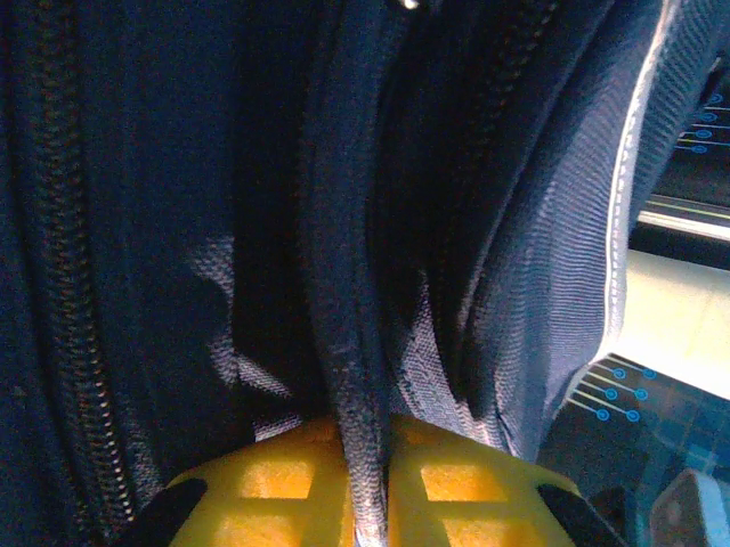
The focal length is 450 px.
required lateral move for the zipper at 103,483	left
